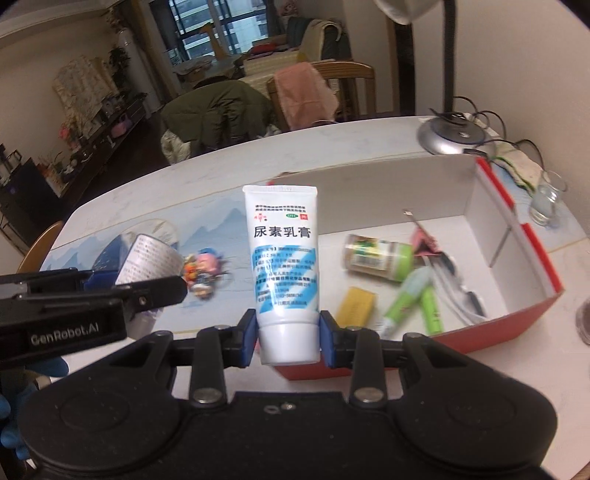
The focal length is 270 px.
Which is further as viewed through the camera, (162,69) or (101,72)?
(162,69)

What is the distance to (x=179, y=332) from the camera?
13.50 inches

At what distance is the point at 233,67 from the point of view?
2.808m

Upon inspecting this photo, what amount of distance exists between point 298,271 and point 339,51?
2.081 meters

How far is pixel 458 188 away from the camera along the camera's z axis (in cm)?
31.8

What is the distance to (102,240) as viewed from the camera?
53.4 cm

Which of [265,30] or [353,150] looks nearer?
[353,150]

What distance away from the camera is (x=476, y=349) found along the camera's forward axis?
0.761 ft

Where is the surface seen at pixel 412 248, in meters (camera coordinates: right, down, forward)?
(0.141, -0.005, 0.295)

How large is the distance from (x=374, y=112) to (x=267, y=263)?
115.1 centimetres

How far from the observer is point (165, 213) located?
524 millimetres

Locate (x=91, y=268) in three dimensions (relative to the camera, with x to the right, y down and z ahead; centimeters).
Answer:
(-43.1, 3.4, 48.3)

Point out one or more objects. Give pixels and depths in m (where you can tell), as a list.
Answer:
- green-labelled bottle (377, 254): 0.299 m
- glass (547, 201)
- yellow block (356, 304): 0.279 m

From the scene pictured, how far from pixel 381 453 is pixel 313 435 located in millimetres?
14

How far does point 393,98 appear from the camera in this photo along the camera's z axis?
1.869m

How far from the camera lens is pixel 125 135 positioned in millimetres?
3099

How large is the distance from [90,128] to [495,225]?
396.8 centimetres

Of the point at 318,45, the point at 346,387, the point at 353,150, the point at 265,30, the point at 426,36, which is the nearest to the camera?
the point at 346,387
